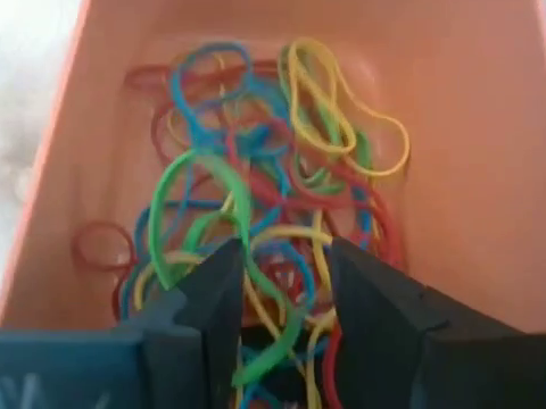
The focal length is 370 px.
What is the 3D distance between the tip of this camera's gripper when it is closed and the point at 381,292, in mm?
38

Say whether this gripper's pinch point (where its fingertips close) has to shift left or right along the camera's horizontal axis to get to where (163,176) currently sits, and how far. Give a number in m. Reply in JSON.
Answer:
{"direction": "left", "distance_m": 0.048}

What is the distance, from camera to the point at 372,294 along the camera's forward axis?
80mm

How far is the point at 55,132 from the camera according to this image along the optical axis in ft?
0.364

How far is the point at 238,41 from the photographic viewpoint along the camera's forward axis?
7.03 inches

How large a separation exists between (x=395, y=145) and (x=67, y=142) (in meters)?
0.131

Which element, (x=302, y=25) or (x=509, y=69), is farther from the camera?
(x=302, y=25)

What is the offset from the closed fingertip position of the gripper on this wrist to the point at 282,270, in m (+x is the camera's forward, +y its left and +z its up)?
(0.034, 0.000, -0.007)

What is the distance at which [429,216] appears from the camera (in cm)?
14.3

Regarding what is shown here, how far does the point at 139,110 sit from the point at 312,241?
94mm

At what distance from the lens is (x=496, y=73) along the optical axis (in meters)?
0.118

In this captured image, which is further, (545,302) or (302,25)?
(302,25)

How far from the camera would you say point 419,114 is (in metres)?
0.156

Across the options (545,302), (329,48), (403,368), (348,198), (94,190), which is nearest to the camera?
(403,368)

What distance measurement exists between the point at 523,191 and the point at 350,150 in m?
0.072

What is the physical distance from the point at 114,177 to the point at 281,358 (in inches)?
3.78

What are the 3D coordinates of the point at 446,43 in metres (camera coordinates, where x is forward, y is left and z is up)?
(0.142, -0.065, 0.060)

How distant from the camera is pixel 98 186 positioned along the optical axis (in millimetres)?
142

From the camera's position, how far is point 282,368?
0.134 meters

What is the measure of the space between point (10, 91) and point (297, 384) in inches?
6.94

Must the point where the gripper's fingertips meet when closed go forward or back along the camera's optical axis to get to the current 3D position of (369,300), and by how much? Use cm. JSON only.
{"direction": "back", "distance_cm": 2.9}

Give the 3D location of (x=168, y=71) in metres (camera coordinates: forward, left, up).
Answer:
(0.167, 0.048, 0.061)

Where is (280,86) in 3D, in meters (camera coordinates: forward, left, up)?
(0.173, -0.003, 0.055)

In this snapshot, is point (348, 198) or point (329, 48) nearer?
point (348, 198)

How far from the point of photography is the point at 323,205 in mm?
156

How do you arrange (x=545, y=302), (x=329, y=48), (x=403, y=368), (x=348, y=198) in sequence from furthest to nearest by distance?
(x=329, y=48), (x=348, y=198), (x=545, y=302), (x=403, y=368)

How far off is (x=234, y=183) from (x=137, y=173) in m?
0.042
